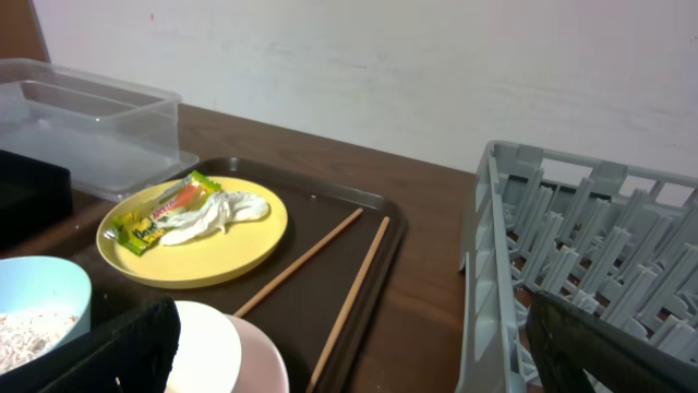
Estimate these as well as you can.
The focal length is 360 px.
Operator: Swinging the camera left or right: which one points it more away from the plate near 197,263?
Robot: right
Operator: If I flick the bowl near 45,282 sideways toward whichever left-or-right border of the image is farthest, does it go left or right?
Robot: right
